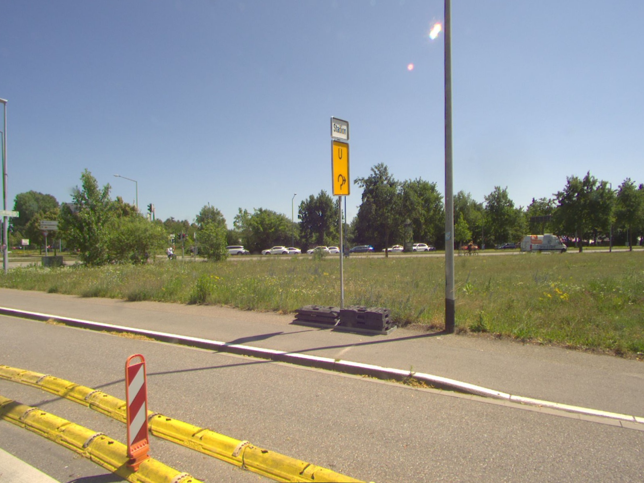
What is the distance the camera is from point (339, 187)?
6.95 m

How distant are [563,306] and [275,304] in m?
5.69

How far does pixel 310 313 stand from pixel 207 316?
7.94ft

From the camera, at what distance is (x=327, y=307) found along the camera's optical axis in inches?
285

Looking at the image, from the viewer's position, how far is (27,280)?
14.6m

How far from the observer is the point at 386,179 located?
46.7 metres

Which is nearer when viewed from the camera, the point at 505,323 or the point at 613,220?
the point at 505,323

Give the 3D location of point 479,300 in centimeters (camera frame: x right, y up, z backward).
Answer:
(381, -138, -962)

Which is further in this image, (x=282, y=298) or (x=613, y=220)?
(x=613, y=220)

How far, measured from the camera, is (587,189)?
5564cm

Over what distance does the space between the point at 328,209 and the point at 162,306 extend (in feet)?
198

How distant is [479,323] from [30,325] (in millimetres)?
8816

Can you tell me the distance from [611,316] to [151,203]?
4401 cm

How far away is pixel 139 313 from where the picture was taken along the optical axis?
8.75 m

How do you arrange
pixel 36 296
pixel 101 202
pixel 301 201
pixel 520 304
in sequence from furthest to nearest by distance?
pixel 301 201 > pixel 101 202 > pixel 36 296 > pixel 520 304

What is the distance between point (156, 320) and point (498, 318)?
6.41 meters

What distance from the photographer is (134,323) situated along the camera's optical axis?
25.0ft

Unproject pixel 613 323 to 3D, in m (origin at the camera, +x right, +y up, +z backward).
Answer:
(4.79, -1.30, -6.53)

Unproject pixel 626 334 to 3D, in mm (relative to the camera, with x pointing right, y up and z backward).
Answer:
(4276, -1254, -5591)

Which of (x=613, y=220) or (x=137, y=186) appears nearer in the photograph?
(x=137, y=186)

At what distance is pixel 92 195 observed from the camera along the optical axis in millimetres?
24491

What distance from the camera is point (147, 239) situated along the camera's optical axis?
2702cm

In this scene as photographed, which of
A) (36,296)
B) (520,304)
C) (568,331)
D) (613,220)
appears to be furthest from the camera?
(613,220)
